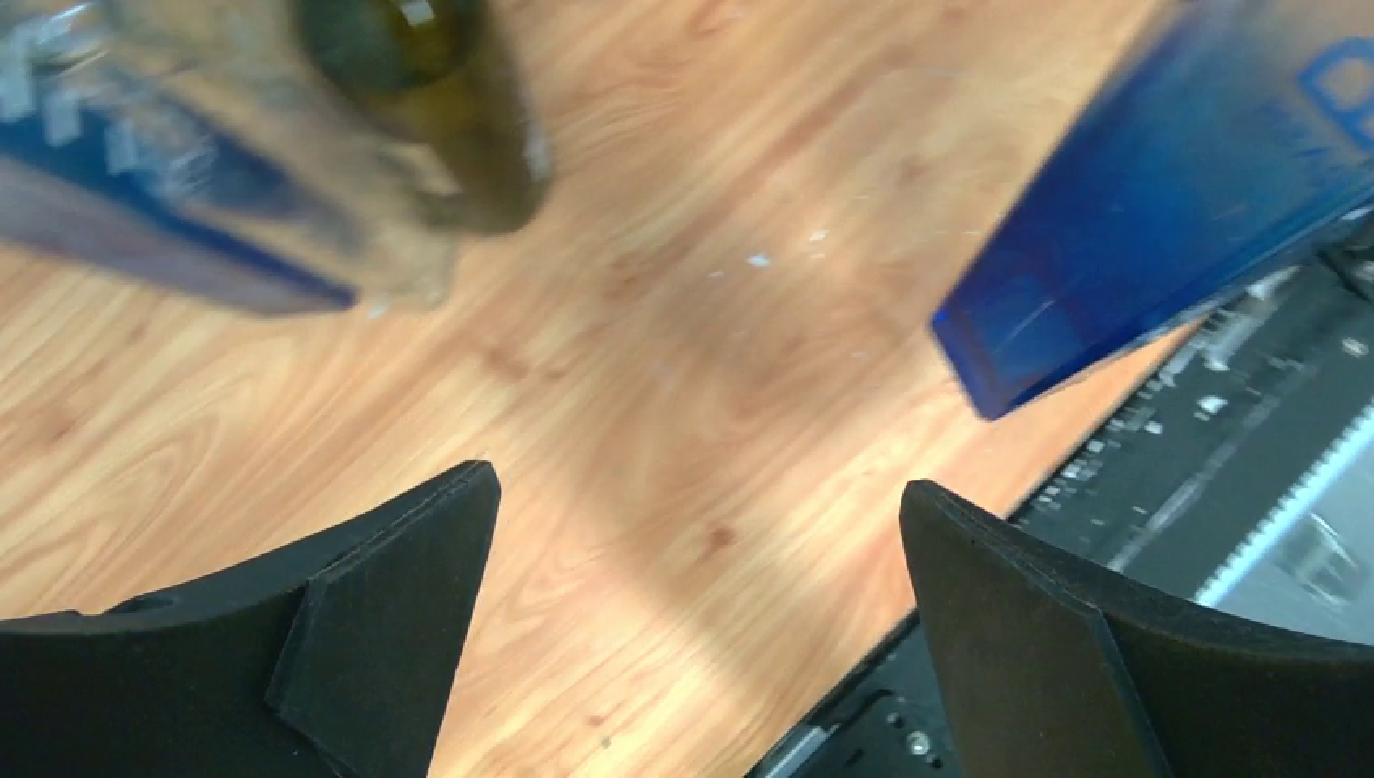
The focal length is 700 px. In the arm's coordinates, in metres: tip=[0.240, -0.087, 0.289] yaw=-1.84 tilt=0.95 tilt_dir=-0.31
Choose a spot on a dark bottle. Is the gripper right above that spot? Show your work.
Dark bottle: at (412, 55)
Going straight down, the gripper lands at: (676, 461)
Offset right in the picture ≈ -0.096 m
Offset up in the picture ≈ 0.141 m
Picture right, in the arm's axes = (cos(yaw), sin(yaw)) = (cos(-1.84), sin(-1.84)) = (-0.266, -0.964)
Picture up, in the arm's axes = (-sin(yaw), cos(yaw)) = (0.964, -0.266)
Move = offset right × picture right + offset up × picture up = -0.096 × (-0.266, -0.964) + 0.141 × (0.964, -0.266) = (0.161, 0.055) m
Target = tip + move = (0.240, -0.087) + (0.161, 0.055) = (0.401, -0.032) m
Length of the move = √(0.161² + 0.055²) = 0.170 m
Lined up (within 0.02 m)? 0.170 ≥ 0.02, so no
